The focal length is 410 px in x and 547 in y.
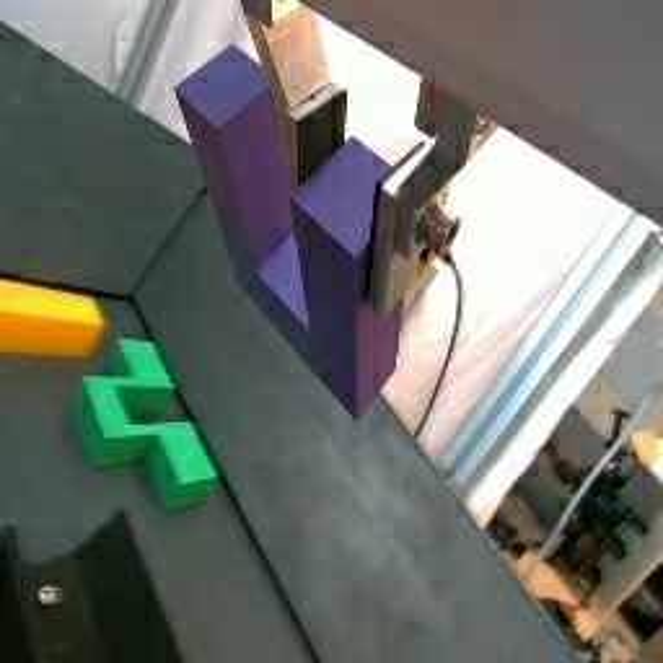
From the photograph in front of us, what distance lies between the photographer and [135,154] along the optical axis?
0.563 metres

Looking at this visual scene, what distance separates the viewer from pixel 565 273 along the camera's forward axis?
0.505m

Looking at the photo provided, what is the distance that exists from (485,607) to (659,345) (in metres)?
2.159

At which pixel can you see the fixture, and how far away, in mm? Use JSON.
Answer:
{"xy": [58, 602], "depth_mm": 275}

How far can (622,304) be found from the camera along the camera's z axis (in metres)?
0.454

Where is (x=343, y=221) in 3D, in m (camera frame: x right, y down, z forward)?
(0.006, -0.026, 0.126)

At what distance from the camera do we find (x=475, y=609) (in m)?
0.410

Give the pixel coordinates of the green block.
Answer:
[143,426]

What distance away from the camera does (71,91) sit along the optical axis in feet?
1.587

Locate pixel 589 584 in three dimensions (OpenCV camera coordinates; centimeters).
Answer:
(128.1, 90.4, 193.7)

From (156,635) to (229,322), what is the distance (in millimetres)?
325

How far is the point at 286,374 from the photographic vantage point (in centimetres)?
52.2

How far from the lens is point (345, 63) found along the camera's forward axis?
0.645m

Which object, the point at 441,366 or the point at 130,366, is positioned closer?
the point at 130,366

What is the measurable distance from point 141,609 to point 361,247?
10.66 inches

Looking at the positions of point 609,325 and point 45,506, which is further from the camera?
point 609,325

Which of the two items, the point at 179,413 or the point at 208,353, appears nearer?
the point at 179,413

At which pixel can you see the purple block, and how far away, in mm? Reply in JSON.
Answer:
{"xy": [239, 156], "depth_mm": 164}

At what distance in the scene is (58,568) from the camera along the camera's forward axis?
11.35 inches

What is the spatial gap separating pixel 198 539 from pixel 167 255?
13.34 inches
